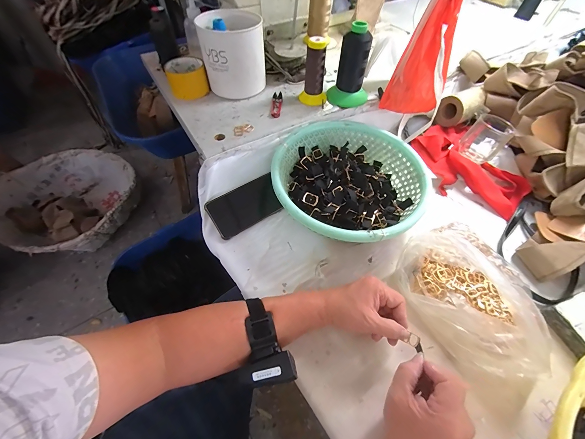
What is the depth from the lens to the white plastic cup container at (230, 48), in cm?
55.3
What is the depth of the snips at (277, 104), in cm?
55.8
